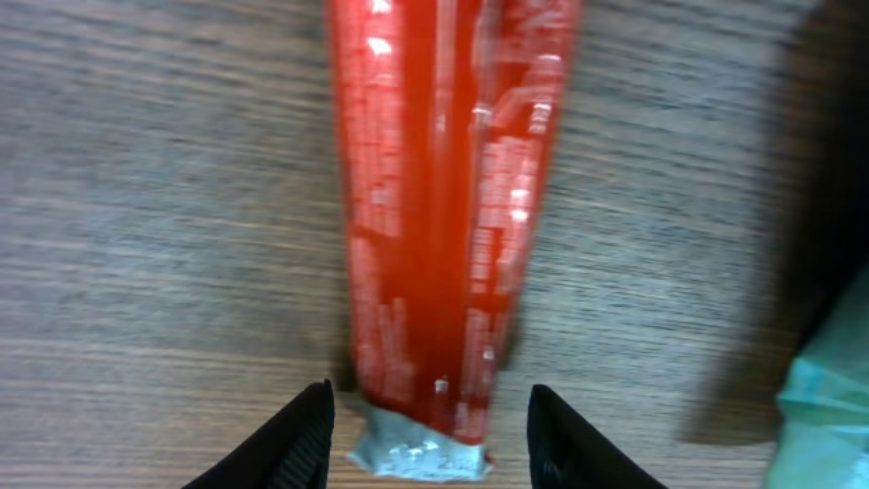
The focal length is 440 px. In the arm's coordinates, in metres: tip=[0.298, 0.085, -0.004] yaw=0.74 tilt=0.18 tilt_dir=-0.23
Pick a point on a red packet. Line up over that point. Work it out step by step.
Red packet: pixel (451, 72)
Spot straight below the gripper: (429, 405)
Error right in the picture ≈ 0.003 m
Error up in the picture ≈ 0.067 m
Picture right, in the arm's axes = (cos(yaw), sin(yaw)) = (cos(0.74), sin(0.74)) = (0.738, 0.674)
Picture up, in the arm's axes = (-sin(yaw), cos(yaw)) = (-0.674, 0.738)
Move = error right × picture right + error up × picture up = 0.003 × (0.738, 0.674) + 0.067 × (-0.674, 0.738) = (-0.043, 0.051) m
New position = tip + move = (0.298, 0.085) + (-0.043, 0.051) = (0.255, 0.136) m
Distance to move = √((-0.043)² + 0.051²) = 0.067 m
Lined up already (within 0.02 m)? 0.067 ≥ 0.02, so no
